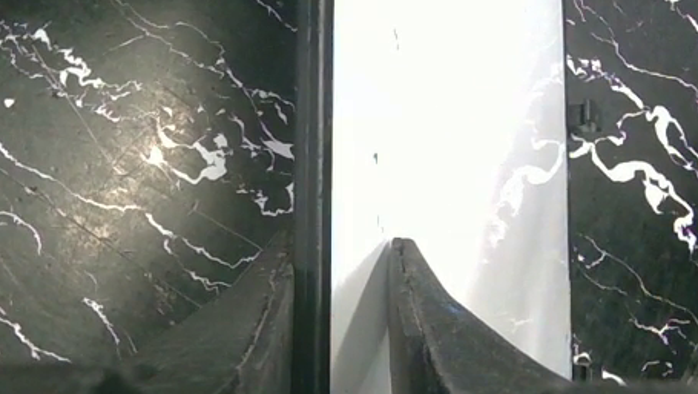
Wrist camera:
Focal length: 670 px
### Tell me the distance between the spot at pixel (111, 206) and the spot at pixel (283, 55). [centimeters] Leave out the unit.
11.9

### which one closer to camera, the spot at pixel (75, 226) or the spot at pixel (681, 117)?
spot at pixel (75, 226)

### Is the spot at pixel (163, 200) located more distant from the camera compared to the spot at pixel (430, 151)?
Yes.

